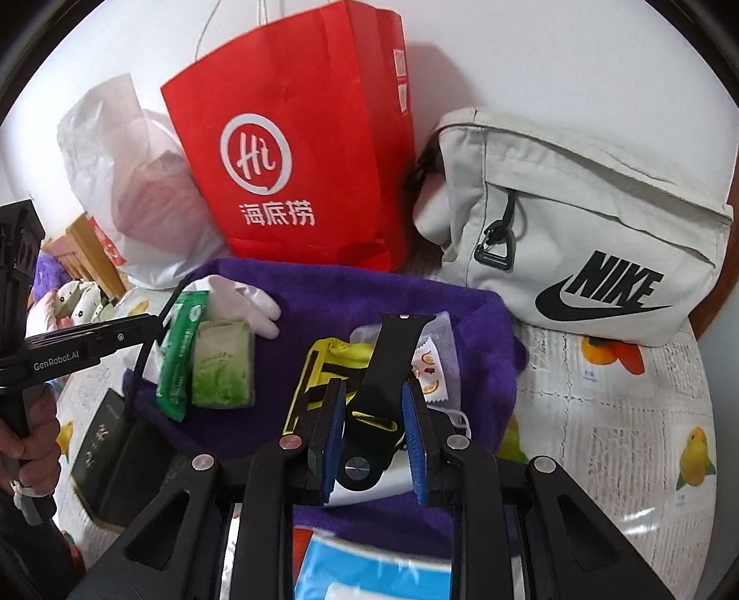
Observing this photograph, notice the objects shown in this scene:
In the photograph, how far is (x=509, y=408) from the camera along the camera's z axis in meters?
0.17

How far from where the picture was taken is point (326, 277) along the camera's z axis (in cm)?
28.3

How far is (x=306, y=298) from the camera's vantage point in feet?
0.97

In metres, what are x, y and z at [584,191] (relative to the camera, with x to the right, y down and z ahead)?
(0.155, -0.081, 0.157)

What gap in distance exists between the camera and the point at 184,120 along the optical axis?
0.21 meters

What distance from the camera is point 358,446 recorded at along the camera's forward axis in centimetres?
10.4

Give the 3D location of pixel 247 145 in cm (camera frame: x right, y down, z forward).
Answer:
(-11.0, -14.1, 21.9)

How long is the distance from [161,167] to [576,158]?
454 millimetres

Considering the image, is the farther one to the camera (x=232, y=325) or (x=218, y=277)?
(x=218, y=277)

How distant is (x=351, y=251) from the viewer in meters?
0.27

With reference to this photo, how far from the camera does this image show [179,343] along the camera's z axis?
229mm

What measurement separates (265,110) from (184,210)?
7.88 inches

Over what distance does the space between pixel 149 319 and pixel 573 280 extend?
0.32 m

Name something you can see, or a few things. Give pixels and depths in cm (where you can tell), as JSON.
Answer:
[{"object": "purple towel", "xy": [321, 304], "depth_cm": 28.9}, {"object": "green packet", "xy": [181, 351], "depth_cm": 22.5}, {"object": "white glove", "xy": [246, 300], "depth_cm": 26.9}, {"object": "red paper bag", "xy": [298, 136], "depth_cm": 20.1}, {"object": "dark booklet", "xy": [106, 459]}, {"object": "metal stud", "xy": [357, 468], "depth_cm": 10.0}]

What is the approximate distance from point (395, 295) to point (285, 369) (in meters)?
0.12

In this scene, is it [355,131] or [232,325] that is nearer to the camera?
[355,131]

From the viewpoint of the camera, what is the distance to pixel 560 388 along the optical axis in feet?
0.65

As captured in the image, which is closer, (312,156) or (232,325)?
(312,156)
